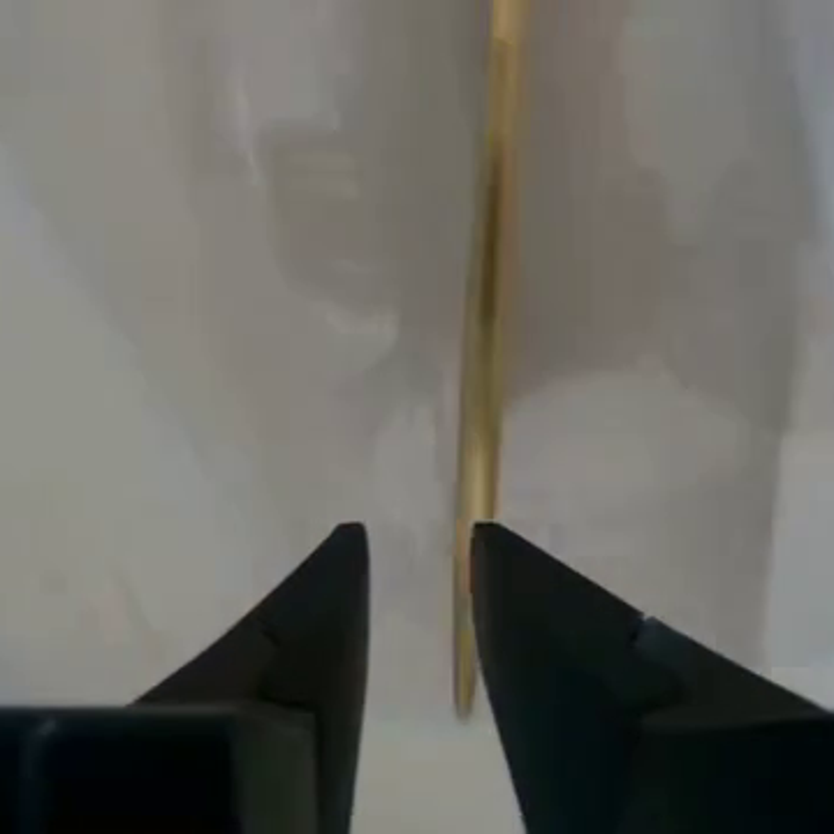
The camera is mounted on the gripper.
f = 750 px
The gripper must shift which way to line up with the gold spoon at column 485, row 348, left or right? right
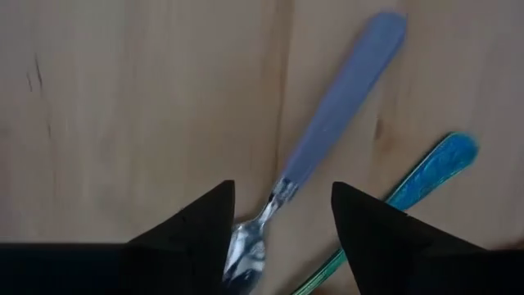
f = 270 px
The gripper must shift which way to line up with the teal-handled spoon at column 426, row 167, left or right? right
